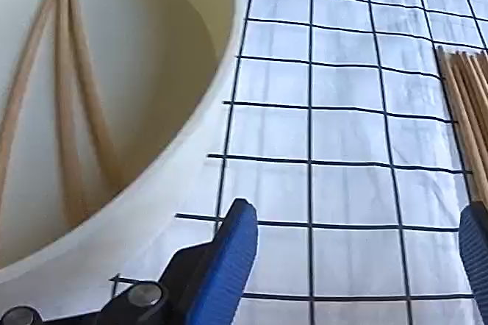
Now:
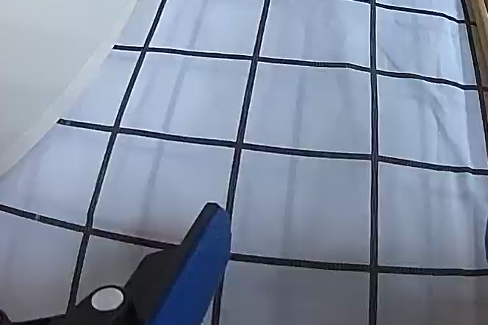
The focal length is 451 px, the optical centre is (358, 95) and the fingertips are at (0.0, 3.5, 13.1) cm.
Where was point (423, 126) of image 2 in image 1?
[428, 202]
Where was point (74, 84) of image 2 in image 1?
[173, 176]
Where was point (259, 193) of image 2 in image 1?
[328, 256]
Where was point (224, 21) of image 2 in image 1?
[280, 133]
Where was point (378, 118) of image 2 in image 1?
[399, 200]
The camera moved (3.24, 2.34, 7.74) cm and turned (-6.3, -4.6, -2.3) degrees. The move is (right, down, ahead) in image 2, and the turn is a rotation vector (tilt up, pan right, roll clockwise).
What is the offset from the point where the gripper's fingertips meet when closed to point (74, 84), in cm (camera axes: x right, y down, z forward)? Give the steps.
Same point in image 1: (173, 176)
Lens distortion: too large to triangulate
Estimated depth ≈ 13.5 cm
Right of the camera ≈ -9.9 cm
Down from the camera ≈ -0.4 cm
Offset = (right, down, depth) - fingertips = (-9.9, -0.4, 13.5) - (0.0, 3.5, 13.1) = (-9.9, -3.9, 0.4) cm
If I closed now, would that point be between the fingertips? no
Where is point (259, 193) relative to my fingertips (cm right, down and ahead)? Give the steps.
Same point in image 1: (328, 256)
Lens distortion: small
Without the rotation = (328, 256) rotated by (6.3, 4.6, 2.3) degrees = (359, 201)
Parallax in x = 359 - 259 = 100 px
Pixels from centre = 359 - 358 = 1 px
Depth = (focal length × move right - pixels from centre × move ahead) / parallax = (451 × 3.24 - 1 × 7.74) / 100 = (1461.24 - 7.74) / 100 = 1453.5 / 100 = 14.5 cm
Right of the camera = (x - centre x) × depth / focal length = (259 - 358) × 14.5 / 451 = -3.2 cm
Down from the camera = (y - centre y) × depth / focal length = (193 - 95) × 14.5 / 451 = 3.2 cm
Offset = (right, down, depth) - fingertips = (-3.2, 3.2, 14.5) - (0.0, 3.5, 13.1) = (-3.2, -0.3, 1.4) cm
If I closed now, would that point be between the fingertips? maybe
